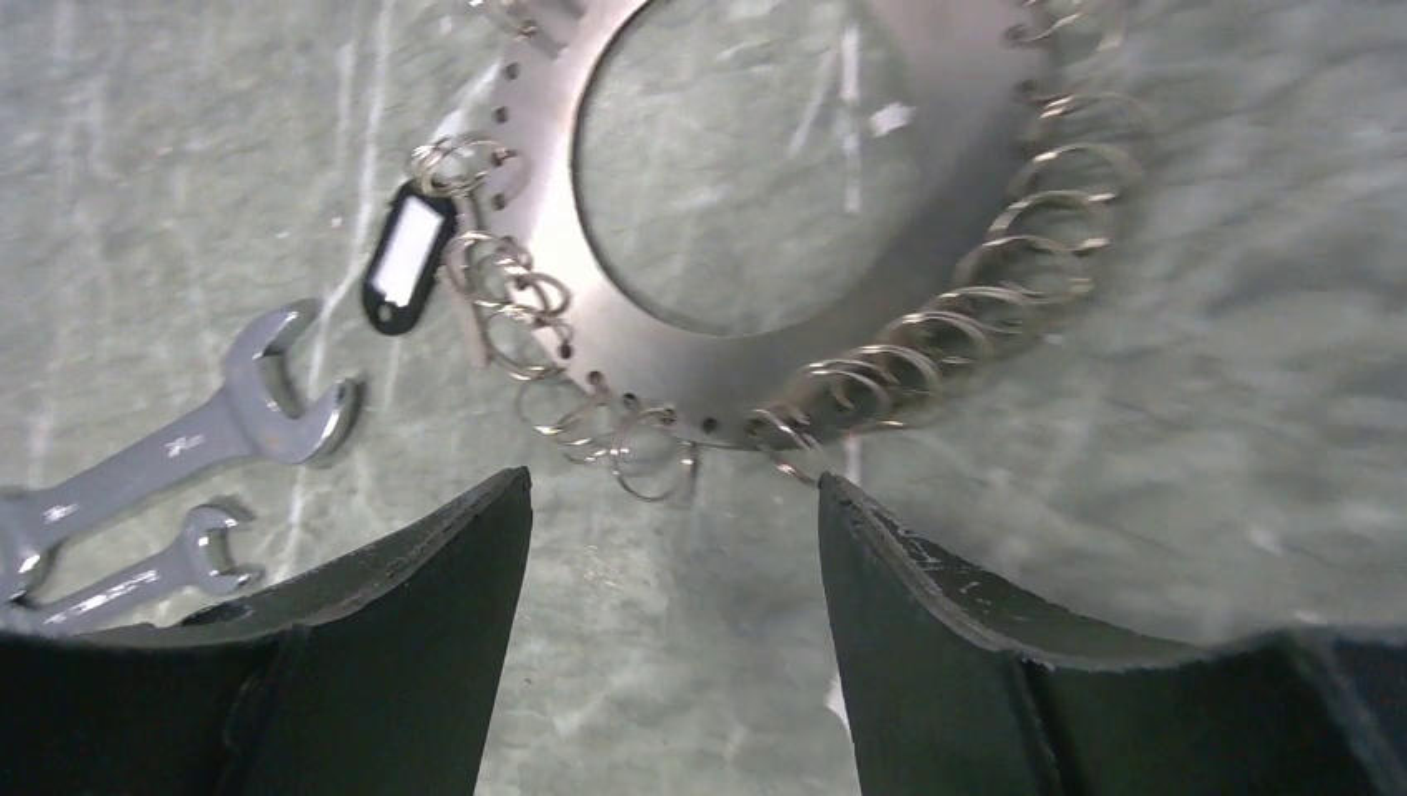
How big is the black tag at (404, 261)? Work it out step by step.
True size ≈ 4.3 cm
Edges: (377, 330), (431, 198)
Size in the image = √((431 − 377)² + (330 − 198)²) = 143 px
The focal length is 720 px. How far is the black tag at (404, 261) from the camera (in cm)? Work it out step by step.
Distance = focal length × true size ÷ size in the image = 720 × 4.3 ÷ 143 = 21.7 cm
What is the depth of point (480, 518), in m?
0.115
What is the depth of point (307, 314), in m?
0.225
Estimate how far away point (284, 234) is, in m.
0.226
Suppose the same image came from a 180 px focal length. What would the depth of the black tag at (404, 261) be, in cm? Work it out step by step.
Distance = focal length × true size ÷ size in the image = 180 × 4.3 ÷ 143 = 5.4 cm
